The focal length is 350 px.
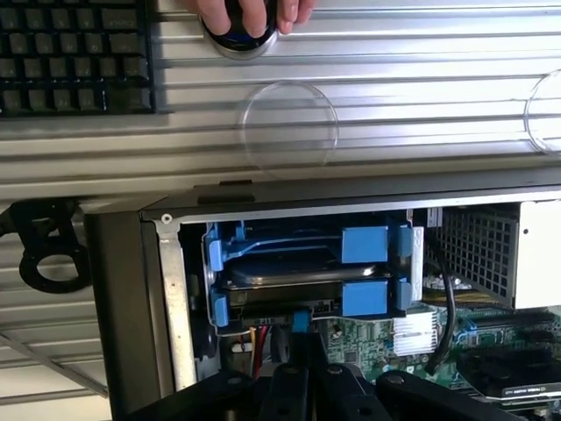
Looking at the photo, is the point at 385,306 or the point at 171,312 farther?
the point at 385,306

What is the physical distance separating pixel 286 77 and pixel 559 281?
0.878 feet

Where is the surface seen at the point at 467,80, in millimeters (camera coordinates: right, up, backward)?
(192, 137, -349)

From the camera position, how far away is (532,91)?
0.36 m

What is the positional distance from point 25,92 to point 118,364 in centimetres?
24.4

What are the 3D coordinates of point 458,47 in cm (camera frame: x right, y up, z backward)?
(18.0, 16.8, -34.3)

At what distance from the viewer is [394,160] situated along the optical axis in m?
0.35

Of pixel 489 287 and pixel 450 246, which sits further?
pixel 450 246

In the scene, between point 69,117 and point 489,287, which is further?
point 69,117

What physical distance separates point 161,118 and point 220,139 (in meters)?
0.06

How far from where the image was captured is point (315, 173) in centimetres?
34.7

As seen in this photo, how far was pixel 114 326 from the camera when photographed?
174mm

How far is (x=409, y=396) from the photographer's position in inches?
3.56

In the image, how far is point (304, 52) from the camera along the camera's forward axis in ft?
1.08

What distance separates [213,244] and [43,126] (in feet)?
0.81

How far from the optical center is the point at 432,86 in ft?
1.14

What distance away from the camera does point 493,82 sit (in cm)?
35.2

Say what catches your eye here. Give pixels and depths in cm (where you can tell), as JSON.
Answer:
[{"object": "disk", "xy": [302, 274], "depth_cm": 20.1}, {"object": "clear round dish", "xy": [289, 125]}, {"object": "ribbed metal bench", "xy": [394, 53], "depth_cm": 33.8}, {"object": "black keyboard", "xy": [74, 57], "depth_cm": 28.2}]
